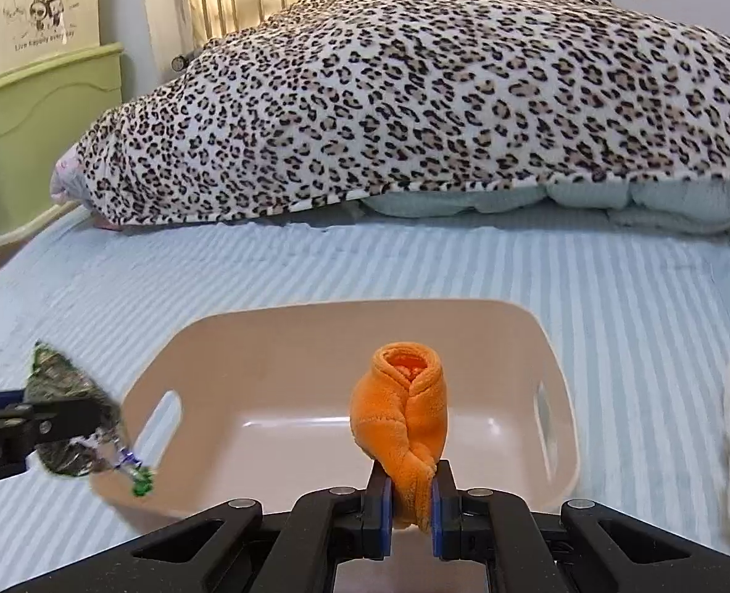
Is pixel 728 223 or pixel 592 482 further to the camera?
pixel 728 223

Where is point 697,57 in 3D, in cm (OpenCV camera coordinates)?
(44.7, -36.6, 46.2)

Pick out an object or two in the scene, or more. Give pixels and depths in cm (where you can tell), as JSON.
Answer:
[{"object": "packet", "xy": [66, 390]}, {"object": "orange rolled cloth", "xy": [403, 415], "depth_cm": 12.5}]

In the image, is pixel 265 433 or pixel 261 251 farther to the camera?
pixel 261 251

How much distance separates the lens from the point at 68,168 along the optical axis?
34.01 inches

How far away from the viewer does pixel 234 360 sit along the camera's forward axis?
39.2 centimetres

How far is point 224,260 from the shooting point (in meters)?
0.707

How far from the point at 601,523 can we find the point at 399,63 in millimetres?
661

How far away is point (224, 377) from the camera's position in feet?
1.303

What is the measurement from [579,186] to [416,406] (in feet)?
2.062

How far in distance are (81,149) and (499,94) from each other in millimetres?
858

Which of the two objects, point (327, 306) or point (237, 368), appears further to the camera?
point (237, 368)

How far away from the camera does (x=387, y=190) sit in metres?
0.697

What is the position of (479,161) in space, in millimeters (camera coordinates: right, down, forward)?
(159, -197, 628)

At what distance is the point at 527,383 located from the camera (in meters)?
0.317

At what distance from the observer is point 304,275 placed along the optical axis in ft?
2.051

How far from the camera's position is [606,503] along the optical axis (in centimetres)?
27.6

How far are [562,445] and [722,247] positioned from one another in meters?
0.582
